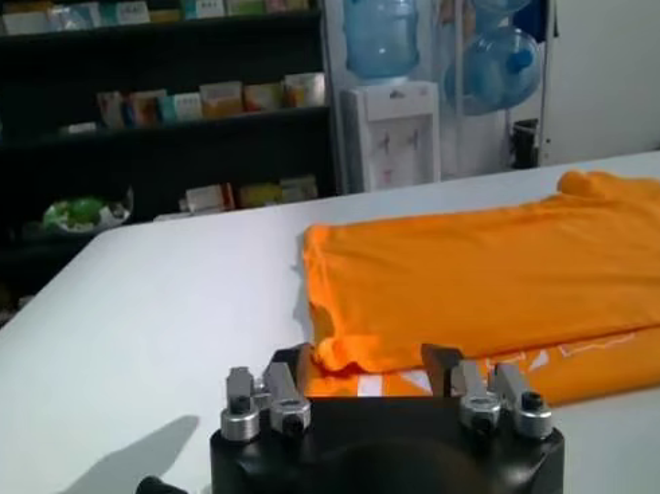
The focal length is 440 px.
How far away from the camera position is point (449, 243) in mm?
460

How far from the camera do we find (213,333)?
35.5 centimetres

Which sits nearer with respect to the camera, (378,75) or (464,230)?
(464,230)

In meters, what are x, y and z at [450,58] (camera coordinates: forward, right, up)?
(1.597, 0.440, 0.684)

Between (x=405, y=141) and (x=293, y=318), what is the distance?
51.34 inches

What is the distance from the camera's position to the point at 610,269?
0.373m

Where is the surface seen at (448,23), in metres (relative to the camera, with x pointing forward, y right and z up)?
(1.530, 0.412, 0.776)

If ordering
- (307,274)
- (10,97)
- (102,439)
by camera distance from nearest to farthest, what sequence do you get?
(102,439) < (307,274) < (10,97)

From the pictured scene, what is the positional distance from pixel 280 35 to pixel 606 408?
1723 mm

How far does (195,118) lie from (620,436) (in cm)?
160.7

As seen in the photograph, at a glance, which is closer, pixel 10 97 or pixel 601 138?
pixel 10 97

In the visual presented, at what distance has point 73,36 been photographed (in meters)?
1.425

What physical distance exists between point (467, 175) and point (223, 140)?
107.2cm

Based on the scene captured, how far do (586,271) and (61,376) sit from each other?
426 mm

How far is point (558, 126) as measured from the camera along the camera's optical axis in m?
1.982

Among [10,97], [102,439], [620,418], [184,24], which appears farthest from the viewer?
[10,97]

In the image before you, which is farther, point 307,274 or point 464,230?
point 464,230

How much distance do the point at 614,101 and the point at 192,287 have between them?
221.9 centimetres

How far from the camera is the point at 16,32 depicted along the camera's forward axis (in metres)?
1.449

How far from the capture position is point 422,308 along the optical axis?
354mm

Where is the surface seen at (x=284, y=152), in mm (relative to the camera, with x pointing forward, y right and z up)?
(1826, -184, 386)

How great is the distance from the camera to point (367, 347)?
30.9 cm

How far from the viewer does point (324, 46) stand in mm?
1663
